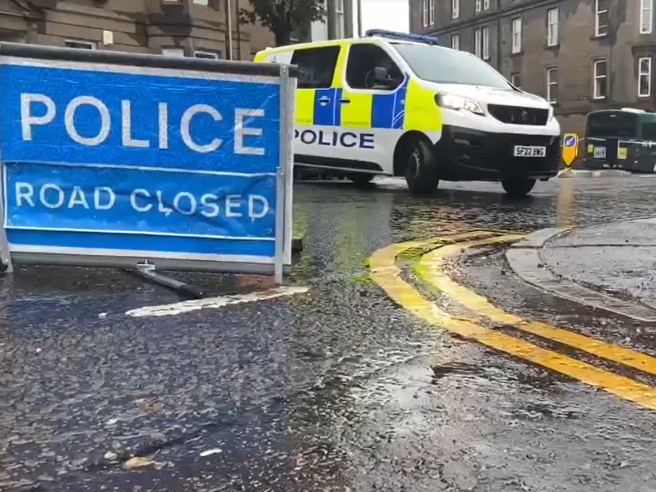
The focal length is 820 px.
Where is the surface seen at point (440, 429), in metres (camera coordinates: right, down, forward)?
(0.35, 0.58, 2.59)

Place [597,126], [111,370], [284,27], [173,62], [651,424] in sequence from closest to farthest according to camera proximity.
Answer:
1. [651,424]
2. [111,370]
3. [173,62]
4. [284,27]
5. [597,126]

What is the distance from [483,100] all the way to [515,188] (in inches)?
58.0

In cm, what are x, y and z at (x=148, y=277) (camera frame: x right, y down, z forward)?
(-106, 19, 488)

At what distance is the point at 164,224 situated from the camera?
470 centimetres

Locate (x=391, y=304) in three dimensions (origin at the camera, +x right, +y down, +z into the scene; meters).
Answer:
(0.33, 0.30, 4.30)

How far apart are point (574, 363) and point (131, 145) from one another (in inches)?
105

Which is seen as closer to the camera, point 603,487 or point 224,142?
point 603,487

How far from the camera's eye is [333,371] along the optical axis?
125 inches

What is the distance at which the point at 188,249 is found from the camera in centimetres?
471

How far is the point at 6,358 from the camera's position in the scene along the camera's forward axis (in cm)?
331

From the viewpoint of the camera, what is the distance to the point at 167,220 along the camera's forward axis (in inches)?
185

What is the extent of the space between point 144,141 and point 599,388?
2.81 meters

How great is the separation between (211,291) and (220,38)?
21.6 m

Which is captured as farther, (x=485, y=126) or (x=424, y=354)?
(x=485, y=126)

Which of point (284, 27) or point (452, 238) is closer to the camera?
point (452, 238)

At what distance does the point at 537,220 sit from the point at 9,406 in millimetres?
6262

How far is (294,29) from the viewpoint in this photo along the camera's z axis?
85.3 ft

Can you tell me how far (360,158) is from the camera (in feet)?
36.8

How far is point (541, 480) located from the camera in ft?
7.34

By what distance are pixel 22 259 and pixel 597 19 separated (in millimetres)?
41032

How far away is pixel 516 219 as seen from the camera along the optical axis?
26.7 feet

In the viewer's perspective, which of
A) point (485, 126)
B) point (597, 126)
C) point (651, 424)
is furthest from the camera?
point (597, 126)
